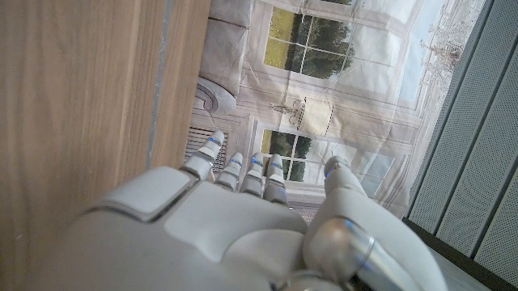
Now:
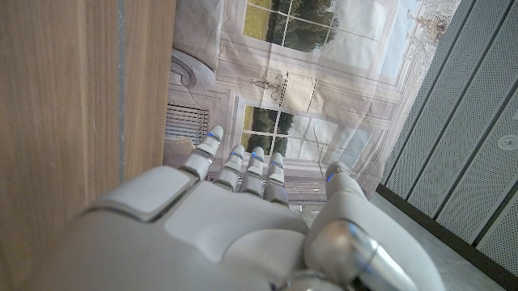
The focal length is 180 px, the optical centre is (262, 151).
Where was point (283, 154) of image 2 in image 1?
[300, 179]
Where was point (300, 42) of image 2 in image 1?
[318, 70]
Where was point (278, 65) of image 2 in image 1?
[296, 91]
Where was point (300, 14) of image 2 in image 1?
[317, 45]
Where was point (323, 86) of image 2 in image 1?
[340, 110]
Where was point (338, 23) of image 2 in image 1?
[354, 52]
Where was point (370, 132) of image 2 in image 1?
[392, 157]
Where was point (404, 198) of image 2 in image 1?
[431, 232]
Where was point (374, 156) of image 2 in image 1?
[398, 182]
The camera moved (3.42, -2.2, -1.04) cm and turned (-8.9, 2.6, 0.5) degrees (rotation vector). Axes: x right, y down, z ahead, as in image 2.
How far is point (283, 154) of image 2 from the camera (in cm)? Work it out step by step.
In image 1: (300, 179)
Lens distortion: small
With the camera's turn undone = (300, 179) rotated by (8.9, -2.6, -0.5) degrees = (291, 150)
Parallax in x = 291 - 283 = 8 px, too small to triangulate
Depth: about 72.9 cm
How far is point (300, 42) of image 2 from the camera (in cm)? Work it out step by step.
In image 1: (318, 70)
Lens distortion: small, but non-square pixels can throw off triangulation
Depth: about 56.5 cm
